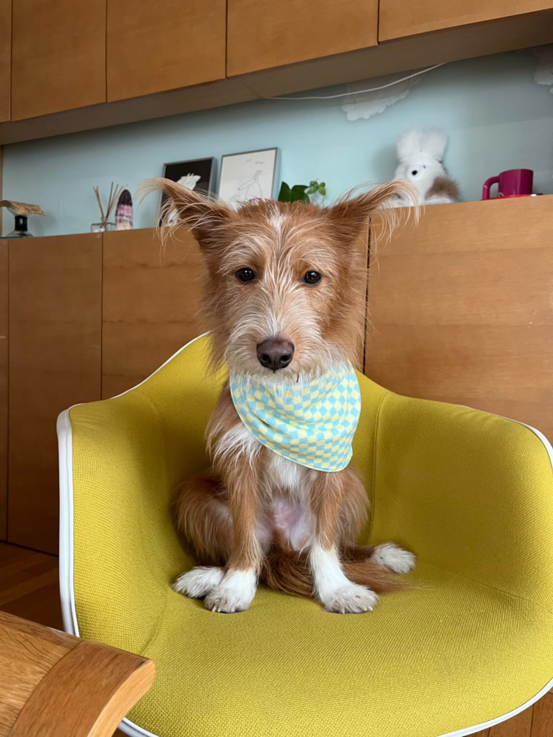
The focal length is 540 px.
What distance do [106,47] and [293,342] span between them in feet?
7.33

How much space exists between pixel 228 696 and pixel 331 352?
0.69 metres

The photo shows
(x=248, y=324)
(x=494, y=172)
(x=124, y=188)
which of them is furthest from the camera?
(x=124, y=188)

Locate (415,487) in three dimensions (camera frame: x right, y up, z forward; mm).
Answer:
(369, -318, 1431)

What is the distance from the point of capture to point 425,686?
2.74 ft

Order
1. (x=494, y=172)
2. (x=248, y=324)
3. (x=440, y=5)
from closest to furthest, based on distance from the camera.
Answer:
(x=248, y=324), (x=440, y=5), (x=494, y=172)

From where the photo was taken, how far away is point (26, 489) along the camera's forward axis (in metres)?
2.80

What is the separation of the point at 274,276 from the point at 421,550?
81cm

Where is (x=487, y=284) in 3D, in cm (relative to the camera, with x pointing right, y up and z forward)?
(69, 28, 176)

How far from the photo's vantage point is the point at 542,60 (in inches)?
81.7

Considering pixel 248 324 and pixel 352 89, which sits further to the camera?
pixel 352 89

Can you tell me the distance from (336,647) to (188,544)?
575mm

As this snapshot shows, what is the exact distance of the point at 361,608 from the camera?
1.11 m

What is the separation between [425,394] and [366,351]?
26 cm

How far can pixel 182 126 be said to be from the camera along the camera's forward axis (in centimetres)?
289

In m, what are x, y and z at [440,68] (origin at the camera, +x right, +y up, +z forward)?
(0.69, 1.26, 2.26)

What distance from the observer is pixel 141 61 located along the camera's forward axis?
244 cm

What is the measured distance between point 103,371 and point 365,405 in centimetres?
141

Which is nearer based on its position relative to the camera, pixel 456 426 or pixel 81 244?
pixel 456 426

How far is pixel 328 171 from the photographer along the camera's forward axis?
254 centimetres

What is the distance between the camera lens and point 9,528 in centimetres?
286

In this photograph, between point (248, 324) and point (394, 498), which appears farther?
point (394, 498)

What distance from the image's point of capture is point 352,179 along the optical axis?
2.50 meters
